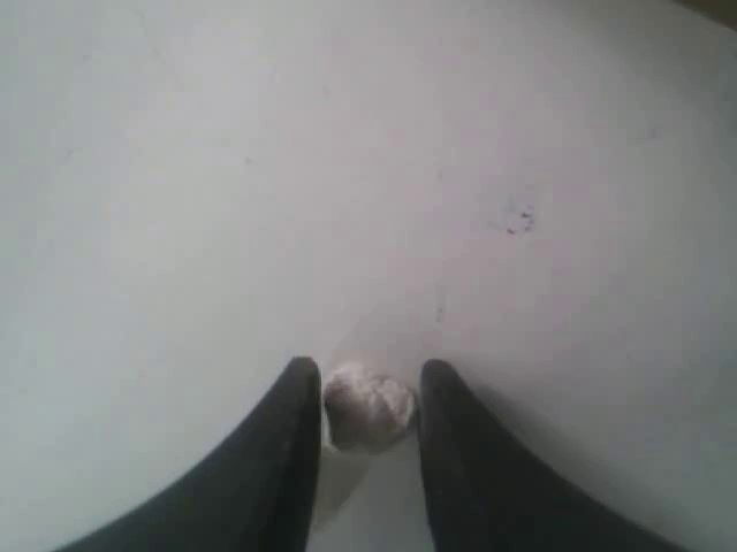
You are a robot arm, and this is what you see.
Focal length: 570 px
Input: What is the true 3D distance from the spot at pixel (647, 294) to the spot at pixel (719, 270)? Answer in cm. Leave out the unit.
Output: 1.4
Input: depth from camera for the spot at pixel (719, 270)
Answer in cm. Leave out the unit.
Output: 11.2
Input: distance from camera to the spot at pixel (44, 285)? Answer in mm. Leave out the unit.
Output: 142
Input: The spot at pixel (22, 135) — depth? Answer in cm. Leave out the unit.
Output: 14.0
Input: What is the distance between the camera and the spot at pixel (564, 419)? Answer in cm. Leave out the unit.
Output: 12.0
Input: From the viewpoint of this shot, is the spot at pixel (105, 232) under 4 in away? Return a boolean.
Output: False
